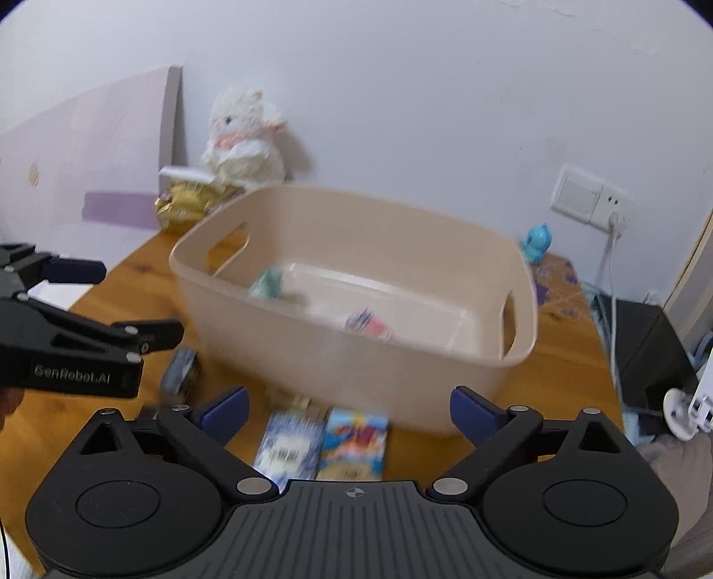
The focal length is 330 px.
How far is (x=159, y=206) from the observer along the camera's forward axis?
0.468m

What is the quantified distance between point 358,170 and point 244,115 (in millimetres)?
239

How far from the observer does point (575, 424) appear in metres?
0.075

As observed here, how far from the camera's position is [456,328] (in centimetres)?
38.3

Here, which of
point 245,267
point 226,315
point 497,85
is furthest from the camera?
point 497,85

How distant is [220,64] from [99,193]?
47.5 centimetres

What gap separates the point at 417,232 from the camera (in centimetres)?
36.4

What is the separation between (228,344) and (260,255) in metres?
0.161

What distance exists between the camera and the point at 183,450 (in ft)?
0.222

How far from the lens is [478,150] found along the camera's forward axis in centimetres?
50.9

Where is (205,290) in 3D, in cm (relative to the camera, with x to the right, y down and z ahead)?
(-11.2, -1.6, 22.6)

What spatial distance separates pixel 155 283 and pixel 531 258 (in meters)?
0.606

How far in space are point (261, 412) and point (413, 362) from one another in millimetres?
155

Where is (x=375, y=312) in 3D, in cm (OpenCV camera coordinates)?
(2.0, 0.0, 39.0)

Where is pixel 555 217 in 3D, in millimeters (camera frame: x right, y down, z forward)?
(376, -182, 538)

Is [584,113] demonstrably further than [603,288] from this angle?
No

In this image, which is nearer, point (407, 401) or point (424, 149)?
point (407, 401)

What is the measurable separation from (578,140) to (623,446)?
595mm

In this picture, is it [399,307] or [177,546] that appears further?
[399,307]

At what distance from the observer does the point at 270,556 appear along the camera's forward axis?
0.039 meters

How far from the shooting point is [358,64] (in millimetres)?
459

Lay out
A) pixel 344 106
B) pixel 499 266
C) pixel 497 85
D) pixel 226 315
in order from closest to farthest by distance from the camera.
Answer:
pixel 226 315
pixel 499 266
pixel 497 85
pixel 344 106

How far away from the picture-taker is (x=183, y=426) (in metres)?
0.077
